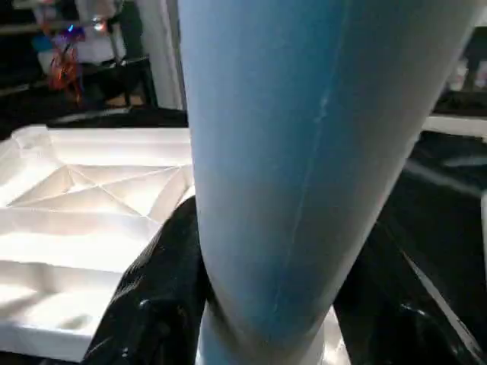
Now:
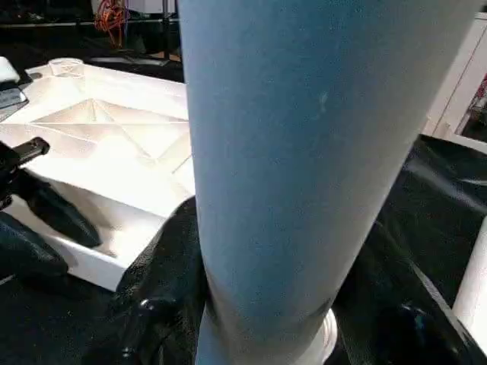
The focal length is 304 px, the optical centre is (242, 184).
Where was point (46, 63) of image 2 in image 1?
[9, 136]
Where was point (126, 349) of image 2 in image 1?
on the gripper
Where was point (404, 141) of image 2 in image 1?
on the gripper
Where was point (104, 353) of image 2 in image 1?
on the gripper
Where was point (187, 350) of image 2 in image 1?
on the gripper
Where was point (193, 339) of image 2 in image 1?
on the gripper
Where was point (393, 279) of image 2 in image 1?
on the gripper
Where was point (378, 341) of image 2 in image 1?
on the gripper
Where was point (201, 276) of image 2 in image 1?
on the gripper
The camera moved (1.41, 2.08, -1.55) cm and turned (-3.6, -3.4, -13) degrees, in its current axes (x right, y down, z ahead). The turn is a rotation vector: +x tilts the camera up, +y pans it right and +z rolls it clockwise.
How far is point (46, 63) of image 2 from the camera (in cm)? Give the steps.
In image 1: (9, 136)
Lens distortion: small
Corrected for the turn = (9, 136) rotated by (3.6, 3.4, 13) degrees = (51, 71)
Shift in y = 71 - 63 = 8 px, too small to triangulate
Depth by eye: about 61.6 cm
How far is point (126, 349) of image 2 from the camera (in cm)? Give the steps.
In image 1: it moves with the camera, so can't triangulate
Depth by eye: about 5.4 cm
